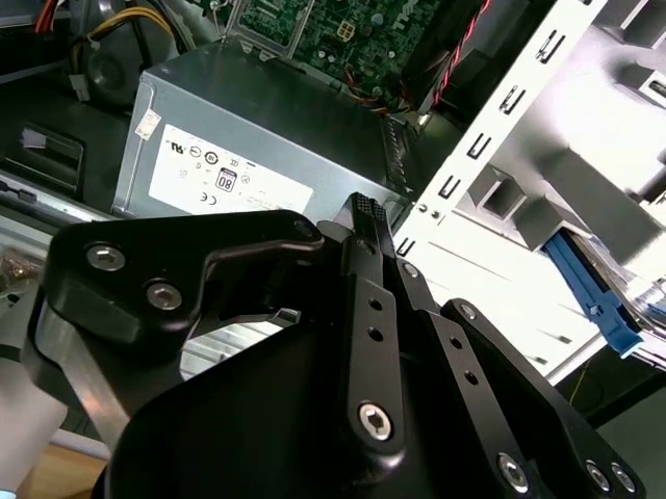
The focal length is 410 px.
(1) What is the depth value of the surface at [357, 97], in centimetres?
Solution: 31.6 cm.
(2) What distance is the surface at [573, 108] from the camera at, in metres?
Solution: 0.328 m.
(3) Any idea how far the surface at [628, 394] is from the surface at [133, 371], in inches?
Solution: 84.4 in.
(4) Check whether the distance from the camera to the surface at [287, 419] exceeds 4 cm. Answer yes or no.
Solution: Yes.
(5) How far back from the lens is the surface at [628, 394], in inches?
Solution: 66.7 in.
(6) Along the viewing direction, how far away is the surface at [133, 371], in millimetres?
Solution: 69 mm.
